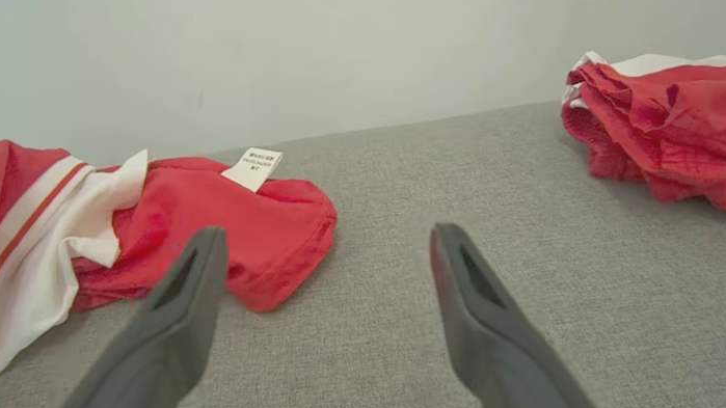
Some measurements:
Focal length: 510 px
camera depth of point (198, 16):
551 mm
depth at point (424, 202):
320 mm
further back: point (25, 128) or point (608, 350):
Point (25, 128)
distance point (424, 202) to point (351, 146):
116 mm
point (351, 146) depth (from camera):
416 mm
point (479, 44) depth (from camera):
590 mm
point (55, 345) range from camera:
242 mm
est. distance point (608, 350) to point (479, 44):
449 mm
